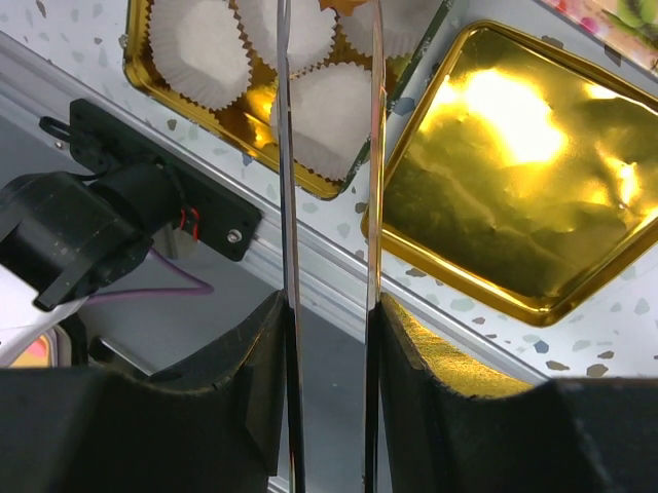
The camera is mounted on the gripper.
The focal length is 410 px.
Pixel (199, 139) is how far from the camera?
Looks like 13.7 inches.
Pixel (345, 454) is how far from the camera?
Looks like 22.2 inches.
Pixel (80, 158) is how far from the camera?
Looks like 15.4 inches.
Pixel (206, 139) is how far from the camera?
Looks like 13.6 inches.
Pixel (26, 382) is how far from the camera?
Looks like 1.3 inches.
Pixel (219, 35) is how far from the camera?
Looks like 10.2 inches.
